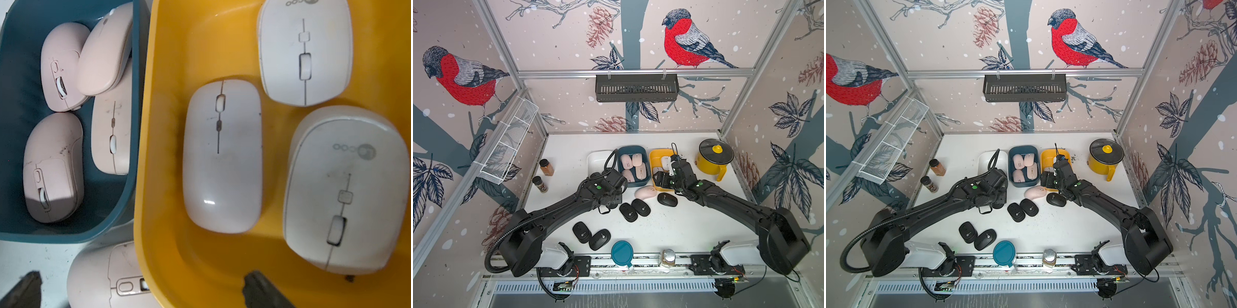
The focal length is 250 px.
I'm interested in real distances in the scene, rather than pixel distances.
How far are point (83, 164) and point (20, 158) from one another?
0.067 metres

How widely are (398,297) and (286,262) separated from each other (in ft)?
0.177

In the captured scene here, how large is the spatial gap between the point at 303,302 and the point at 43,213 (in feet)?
0.698

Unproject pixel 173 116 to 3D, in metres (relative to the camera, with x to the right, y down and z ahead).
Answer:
(-0.027, -0.028, 0.200)

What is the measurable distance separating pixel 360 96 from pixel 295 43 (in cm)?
5.6

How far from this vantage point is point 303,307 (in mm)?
175

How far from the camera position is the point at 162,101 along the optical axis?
183 millimetres

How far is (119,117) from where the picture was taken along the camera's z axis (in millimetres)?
212

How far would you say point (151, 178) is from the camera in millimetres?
163

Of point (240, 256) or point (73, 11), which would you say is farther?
point (73, 11)

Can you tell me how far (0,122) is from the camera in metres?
0.205

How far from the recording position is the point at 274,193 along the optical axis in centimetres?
20.2

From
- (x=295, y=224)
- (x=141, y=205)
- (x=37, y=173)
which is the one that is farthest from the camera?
(x=37, y=173)

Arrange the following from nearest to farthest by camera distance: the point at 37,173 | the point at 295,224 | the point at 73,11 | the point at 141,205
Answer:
1. the point at 141,205
2. the point at 295,224
3. the point at 37,173
4. the point at 73,11

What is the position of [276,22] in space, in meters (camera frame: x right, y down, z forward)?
(0.049, -0.091, 0.200)

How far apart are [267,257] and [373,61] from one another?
14.9cm

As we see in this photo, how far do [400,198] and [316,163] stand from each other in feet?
0.139

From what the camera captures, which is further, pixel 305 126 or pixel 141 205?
pixel 305 126

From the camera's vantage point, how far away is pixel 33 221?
20.9cm

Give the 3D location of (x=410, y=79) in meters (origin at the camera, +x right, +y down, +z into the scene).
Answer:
(0.119, -0.043, 0.186)

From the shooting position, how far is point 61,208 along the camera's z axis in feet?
0.678

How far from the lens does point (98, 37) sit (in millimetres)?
220

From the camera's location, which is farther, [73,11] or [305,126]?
[73,11]
